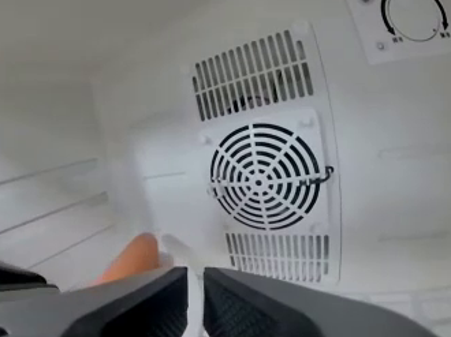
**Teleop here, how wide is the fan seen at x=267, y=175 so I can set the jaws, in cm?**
~8.1 centimetres.

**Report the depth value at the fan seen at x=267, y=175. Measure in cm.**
~13.8 centimetres.

